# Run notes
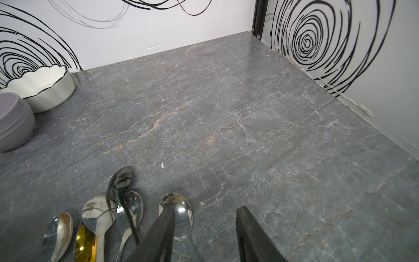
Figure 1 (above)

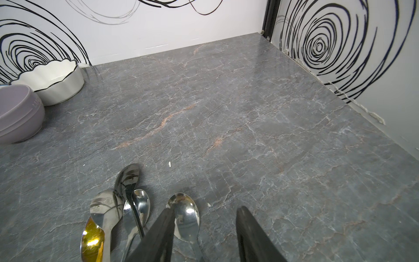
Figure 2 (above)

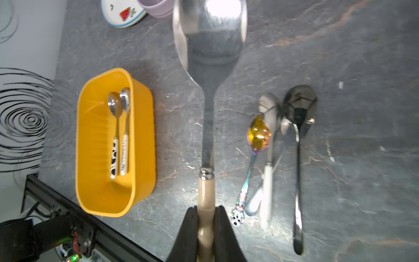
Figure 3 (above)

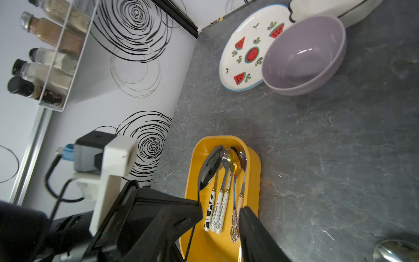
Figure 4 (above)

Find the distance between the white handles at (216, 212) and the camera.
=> Roughly 0.329 metres
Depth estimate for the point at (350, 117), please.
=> Roughly 0.212 metres
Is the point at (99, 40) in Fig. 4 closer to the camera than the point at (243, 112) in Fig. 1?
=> No
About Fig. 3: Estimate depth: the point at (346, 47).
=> Roughly 0.190 metres
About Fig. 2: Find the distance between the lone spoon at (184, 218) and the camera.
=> Roughly 0.179 metres
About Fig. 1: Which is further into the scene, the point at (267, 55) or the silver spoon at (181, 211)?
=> The point at (267, 55)
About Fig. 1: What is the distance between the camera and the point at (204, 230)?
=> Roughly 0.173 metres
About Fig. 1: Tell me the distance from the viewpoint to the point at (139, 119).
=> Roughly 0.297 metres
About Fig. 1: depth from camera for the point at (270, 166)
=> Roughly 0.213 metres
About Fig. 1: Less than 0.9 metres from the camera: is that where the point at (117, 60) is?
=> Yes
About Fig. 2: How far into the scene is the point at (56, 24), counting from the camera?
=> Roughly 0.407 metres
